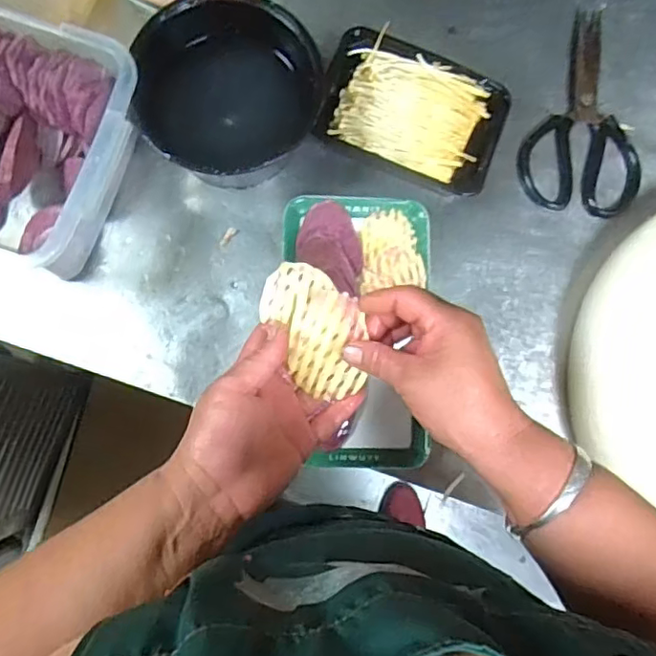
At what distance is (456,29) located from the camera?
62.8cm

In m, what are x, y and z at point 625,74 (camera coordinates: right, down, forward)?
(0.313, -0.267, 0.621)

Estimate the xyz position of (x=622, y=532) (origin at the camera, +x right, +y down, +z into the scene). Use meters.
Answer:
(0.159, 0.110, 0.319)

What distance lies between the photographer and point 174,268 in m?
0.57

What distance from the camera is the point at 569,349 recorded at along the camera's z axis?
0.58 metres

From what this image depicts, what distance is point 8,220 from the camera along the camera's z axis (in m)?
0.57

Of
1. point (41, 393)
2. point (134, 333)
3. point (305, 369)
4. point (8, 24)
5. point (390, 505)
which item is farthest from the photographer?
point (390, 505)

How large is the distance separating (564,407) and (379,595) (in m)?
0.42

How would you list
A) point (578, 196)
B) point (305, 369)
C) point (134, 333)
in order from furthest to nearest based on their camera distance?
point (134, 333) → point (578, 196) → point (305, 369)

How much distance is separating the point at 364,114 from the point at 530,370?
297 mm

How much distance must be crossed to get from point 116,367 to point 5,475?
28.1 cm

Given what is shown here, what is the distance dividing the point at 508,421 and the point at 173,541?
0.683 ft

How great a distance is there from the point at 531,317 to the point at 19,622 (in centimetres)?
48.5

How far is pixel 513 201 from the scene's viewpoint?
23.65 inches

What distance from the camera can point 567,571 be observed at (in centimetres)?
33.0

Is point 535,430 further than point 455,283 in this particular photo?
No

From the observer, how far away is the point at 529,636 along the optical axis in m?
0.21

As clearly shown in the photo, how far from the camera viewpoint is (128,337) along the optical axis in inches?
33.24

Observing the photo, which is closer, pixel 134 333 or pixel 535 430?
pixel 535 430

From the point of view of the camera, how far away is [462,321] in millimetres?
362

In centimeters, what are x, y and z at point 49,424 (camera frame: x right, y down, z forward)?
(-47.1, 16.2, 99.9)

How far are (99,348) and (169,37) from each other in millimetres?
440

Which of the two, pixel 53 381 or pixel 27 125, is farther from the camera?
pixel 53 381
